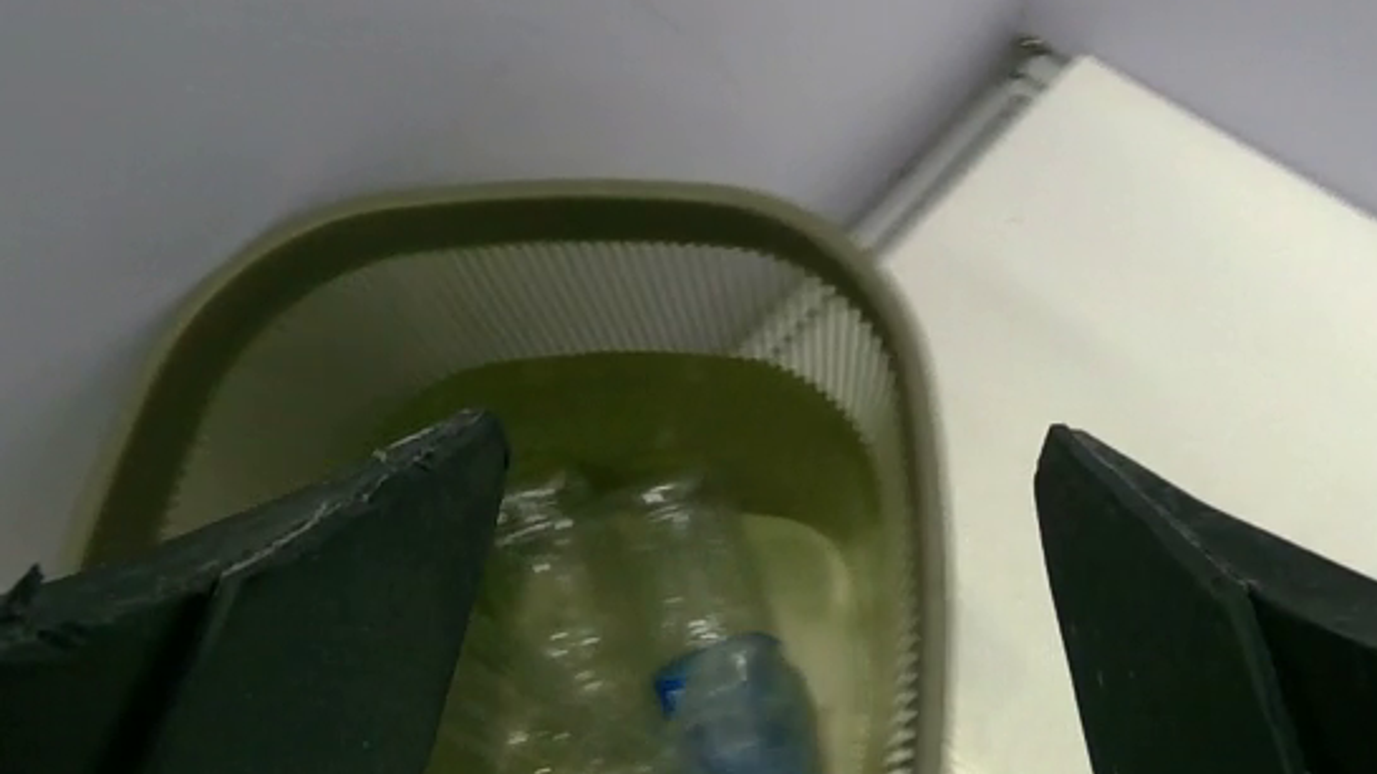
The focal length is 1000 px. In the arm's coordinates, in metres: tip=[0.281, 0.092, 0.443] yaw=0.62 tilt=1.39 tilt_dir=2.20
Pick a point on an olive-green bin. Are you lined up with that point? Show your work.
Olive-green bin: pixel (641, 329)
Where the gripper would land if lowered vertically: (815, 739)
Error right in the image ≈ -0.067 m
Error up in the image ≈ 0.136 m
Image right, in the arm's axes = (cos(yaw), sin(yaw)) = (cos(0.62), sin(0.62)) = (0.814, 0.581)
Image up, in the arm's axes = (-sin(yaw), cos(yaw)) = (-0.581, 0.814)
Move = error right × image right + error up × image up = -0.067 × (0.814, 0.581) + 0.136 × (-0.581, 0.814) = (-0.134, 0.072) m
New position = tip + move = (0.281, 0.092) + (-0.134, 0.072) = (0.147, 0.164) m
Distance to move = √((-0.134)² + 0.072²) = 0.152 m
Lined up (within 0.02 m)? 0.152 ≥ 0.02, so no
